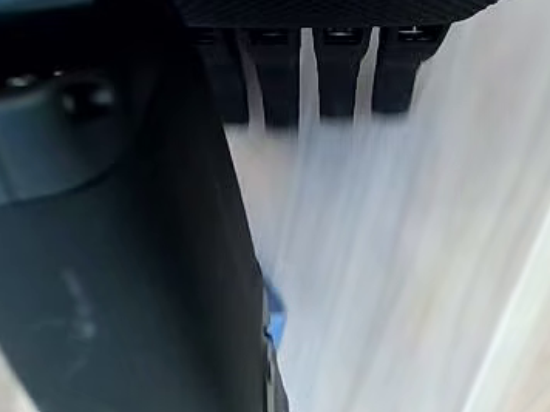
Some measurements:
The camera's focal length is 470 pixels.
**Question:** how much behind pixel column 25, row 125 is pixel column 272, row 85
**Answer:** 8.4 centimetres.

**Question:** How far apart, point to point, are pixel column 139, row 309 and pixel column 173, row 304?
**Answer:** 0.4 centimetres.

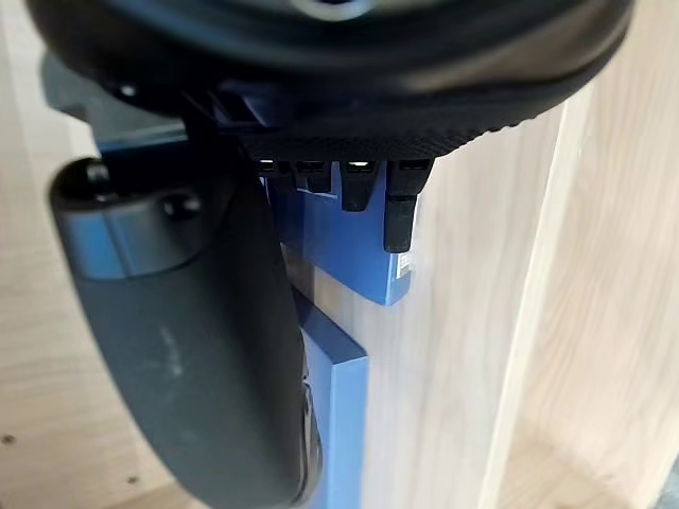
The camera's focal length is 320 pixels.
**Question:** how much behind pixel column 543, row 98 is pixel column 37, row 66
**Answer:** 23.7 centimetres.

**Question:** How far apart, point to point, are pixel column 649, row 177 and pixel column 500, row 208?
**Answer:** 40.6 centimetres.

